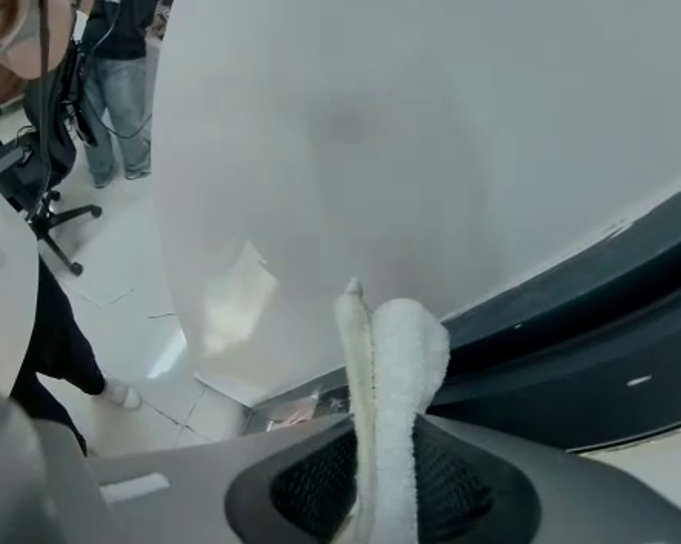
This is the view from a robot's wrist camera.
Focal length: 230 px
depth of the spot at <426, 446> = 78 millimeters
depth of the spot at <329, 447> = 74 millimeters
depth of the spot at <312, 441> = 71 millimeters
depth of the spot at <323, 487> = 68 millimeters
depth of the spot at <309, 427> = 83 millimeters
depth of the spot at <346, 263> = 209 millimeters
